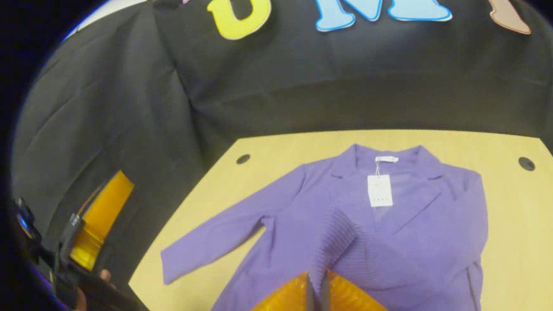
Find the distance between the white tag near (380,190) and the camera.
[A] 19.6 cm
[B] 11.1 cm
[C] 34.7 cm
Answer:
C
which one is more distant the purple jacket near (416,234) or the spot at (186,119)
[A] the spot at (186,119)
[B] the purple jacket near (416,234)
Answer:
A
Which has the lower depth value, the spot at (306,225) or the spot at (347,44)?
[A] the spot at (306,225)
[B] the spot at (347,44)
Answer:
A
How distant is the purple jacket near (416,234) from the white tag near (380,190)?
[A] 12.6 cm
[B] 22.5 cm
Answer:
A
